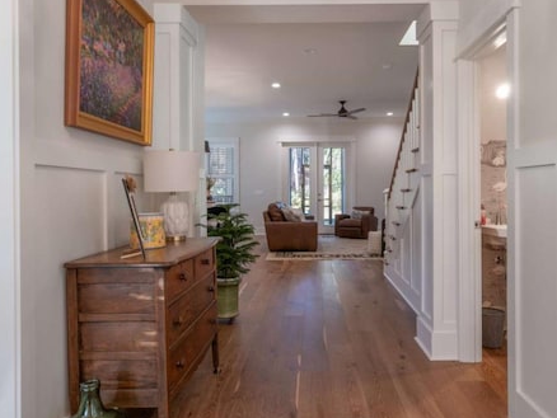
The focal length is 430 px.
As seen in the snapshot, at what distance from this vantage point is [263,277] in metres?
5.47

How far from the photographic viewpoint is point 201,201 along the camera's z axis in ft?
11.0

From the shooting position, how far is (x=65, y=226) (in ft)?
5.92

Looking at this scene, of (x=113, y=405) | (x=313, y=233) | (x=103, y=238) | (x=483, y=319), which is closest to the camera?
(x=113, y=405)

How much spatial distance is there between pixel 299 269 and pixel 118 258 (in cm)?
429

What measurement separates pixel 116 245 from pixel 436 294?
6.59 ft

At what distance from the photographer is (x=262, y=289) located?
484cm

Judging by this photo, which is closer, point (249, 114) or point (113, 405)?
point (113, 405)

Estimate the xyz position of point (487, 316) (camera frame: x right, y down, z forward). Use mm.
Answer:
(1488, 764, 3039)

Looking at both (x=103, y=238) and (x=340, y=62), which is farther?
(x=340, y=62)

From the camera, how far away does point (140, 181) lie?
2607 millimetres

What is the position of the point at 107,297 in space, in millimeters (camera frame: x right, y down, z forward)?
(-697, 360, 1792)

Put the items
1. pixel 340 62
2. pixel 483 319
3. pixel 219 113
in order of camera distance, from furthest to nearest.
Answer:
pixel 219 113 → pixel 340 62 → pixel 483 319

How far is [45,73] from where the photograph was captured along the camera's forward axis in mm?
1653

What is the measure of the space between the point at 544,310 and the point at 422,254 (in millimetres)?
1385

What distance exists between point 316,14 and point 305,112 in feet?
21.1

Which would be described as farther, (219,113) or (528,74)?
(219,113)

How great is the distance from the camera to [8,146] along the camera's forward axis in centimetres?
144

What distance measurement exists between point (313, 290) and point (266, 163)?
603 cm

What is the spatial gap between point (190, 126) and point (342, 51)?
298 cm

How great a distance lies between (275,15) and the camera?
301 centimetres

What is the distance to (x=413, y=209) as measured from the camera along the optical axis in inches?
144

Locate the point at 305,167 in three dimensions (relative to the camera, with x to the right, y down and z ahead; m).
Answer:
(0.67, -1.04, 10.38)
